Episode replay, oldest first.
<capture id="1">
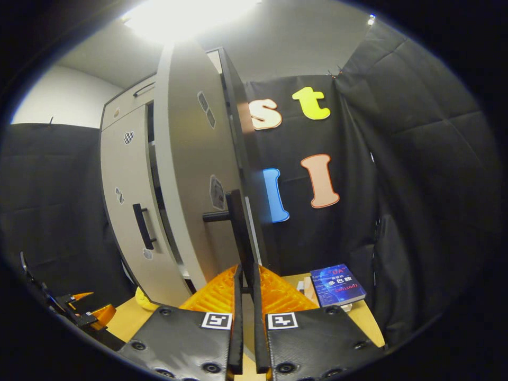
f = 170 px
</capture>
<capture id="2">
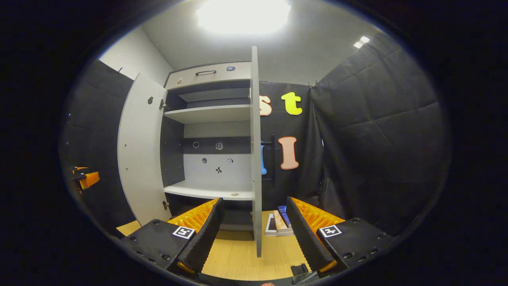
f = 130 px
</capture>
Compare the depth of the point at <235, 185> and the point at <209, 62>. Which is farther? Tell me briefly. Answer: The point at <209, 62> is further away.
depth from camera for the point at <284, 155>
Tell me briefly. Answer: Depth: 20.1 inches.
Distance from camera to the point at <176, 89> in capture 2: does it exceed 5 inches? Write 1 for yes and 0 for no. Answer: 1
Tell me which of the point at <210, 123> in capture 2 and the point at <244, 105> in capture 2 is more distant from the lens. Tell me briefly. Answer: The farther one is the point at <210, 123> in capture 2.
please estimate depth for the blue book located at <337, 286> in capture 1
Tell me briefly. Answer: It's roughly 9.4 inches from the lens.
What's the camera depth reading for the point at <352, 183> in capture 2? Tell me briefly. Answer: It's about 12.7 inches away.
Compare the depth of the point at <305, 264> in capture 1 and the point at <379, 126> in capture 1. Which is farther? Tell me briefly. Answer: The point at <305, 264> in capture 1 is deeper.
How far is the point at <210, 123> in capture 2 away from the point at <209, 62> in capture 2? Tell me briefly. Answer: Around 20.6 inches.
